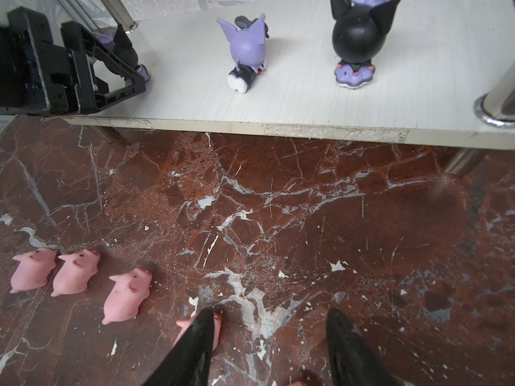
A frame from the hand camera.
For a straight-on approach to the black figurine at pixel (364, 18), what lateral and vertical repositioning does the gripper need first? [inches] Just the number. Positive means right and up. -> +2.5, +4.8
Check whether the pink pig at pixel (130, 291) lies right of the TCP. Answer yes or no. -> No.
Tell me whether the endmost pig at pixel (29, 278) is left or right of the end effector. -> left
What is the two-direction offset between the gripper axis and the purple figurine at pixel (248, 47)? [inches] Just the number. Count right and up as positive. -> -0.8, +4.4
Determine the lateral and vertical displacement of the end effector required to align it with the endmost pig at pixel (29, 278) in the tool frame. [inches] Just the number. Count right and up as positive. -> -10.8, -4.0
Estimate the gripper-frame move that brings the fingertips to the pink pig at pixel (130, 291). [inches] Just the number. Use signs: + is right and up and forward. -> -5.1, -3.0, +3.1
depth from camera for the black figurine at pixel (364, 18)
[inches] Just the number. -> 5.7
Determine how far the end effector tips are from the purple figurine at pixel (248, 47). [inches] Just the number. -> 8.1
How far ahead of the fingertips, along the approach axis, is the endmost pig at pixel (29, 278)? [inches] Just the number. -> 4.6
